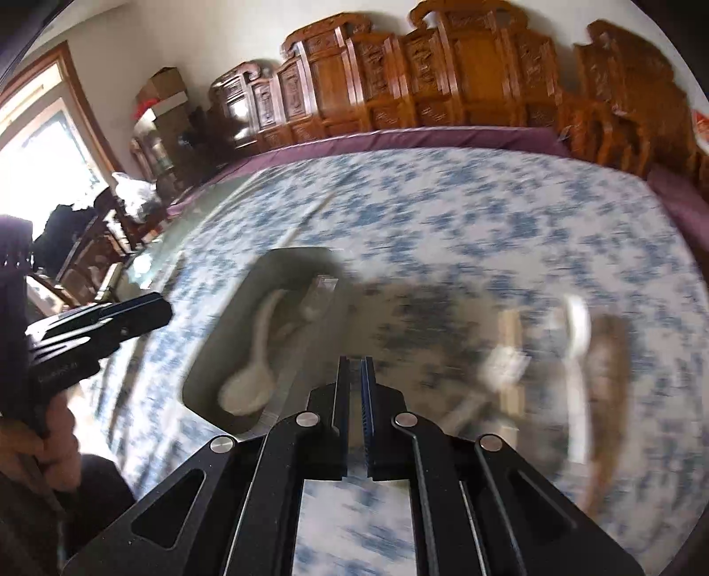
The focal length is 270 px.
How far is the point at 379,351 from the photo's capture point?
10.11 inches

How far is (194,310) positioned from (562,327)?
496 mm

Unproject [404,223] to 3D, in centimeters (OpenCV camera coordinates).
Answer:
(7.3, -10.8, 37.5)

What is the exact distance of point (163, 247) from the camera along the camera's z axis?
0.645 m

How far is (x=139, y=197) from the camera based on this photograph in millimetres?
1371

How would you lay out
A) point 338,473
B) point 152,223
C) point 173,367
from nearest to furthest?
point 338,473 → point 173,367 → point 152,223

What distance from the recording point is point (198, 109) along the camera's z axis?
4.698 feet

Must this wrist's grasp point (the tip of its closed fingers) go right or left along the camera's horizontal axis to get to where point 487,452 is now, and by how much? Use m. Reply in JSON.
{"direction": "right", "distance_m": 0.038}

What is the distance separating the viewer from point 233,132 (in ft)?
4.821

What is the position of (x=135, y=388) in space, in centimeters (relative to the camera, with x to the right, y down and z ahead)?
(-34.5, 14.2, 31.4)

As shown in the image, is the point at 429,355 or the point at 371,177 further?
the point at 371,177

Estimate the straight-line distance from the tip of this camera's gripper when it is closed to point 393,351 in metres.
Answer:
0.130

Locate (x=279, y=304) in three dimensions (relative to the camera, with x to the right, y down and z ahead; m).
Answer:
(-0.091, 0.006, 0.332)

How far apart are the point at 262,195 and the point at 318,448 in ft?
2.137

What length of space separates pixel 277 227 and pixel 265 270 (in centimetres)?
17.3

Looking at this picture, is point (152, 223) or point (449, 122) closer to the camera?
point (449, 122)

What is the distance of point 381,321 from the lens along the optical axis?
0.278 m

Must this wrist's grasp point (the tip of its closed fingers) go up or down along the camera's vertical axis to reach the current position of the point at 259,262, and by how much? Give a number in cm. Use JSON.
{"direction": "up", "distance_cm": 8.1}

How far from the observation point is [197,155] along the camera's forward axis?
1410 millimetres

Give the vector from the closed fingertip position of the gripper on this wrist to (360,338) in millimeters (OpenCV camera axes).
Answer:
(7, 3, 143)

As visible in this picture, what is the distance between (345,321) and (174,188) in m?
1.781

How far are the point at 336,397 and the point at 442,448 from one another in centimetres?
4.4

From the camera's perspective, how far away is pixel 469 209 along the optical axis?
358mm

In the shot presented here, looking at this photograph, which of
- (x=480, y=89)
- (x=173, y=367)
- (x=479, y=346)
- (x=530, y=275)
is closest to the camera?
(x=479, y=346)

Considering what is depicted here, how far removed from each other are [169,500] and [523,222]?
1.378 ft

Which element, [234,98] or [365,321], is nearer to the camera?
[365,321]

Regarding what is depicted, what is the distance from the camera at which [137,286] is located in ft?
1.812
